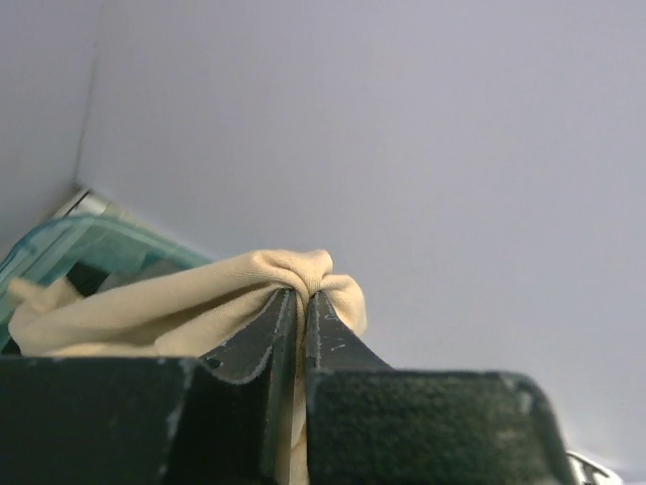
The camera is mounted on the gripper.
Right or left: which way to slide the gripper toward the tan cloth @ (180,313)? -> left
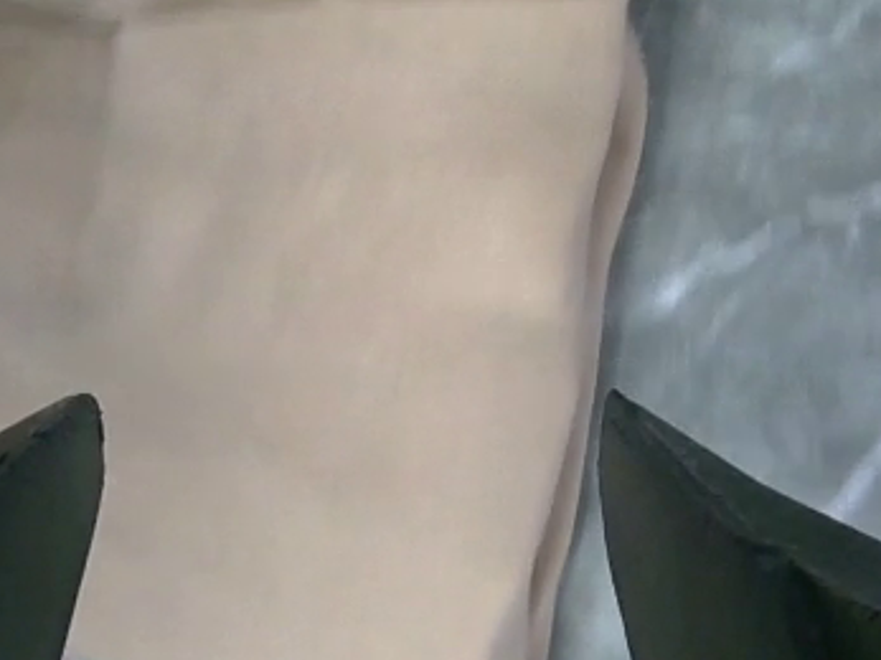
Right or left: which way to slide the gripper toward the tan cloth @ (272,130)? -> left
